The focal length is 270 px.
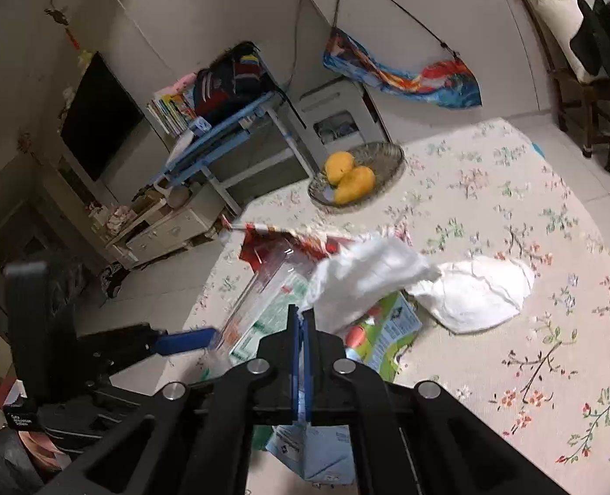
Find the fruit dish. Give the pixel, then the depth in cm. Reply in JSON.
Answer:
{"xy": [384, 165], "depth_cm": 35.0}

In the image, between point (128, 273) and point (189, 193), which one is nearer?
point (189, 193)

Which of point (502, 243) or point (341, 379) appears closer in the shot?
point (341, 379)

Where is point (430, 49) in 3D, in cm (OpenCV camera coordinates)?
(50.2, -78.8, 76.8)

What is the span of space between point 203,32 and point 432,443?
1690 millimetres

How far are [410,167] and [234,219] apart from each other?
4.826ft

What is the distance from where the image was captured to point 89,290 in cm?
313.2

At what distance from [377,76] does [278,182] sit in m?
0.931

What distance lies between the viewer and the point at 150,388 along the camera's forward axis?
100.7cm

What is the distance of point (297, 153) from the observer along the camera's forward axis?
4.250 feet

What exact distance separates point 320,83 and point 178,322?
4.685 feet

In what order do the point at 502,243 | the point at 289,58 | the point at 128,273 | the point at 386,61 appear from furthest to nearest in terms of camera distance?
the point at 128,273 > the point at 289,58 > the point at 386,61 > the point at 502,243

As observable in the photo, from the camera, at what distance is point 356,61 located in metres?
0.863

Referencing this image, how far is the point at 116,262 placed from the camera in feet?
8.683

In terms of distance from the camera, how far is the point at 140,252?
207.6cm

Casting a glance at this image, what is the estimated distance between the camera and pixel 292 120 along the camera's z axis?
3.763 ft

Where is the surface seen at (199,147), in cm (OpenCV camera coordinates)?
(-47.5, -45.2, 109.2)

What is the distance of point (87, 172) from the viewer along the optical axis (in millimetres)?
1913
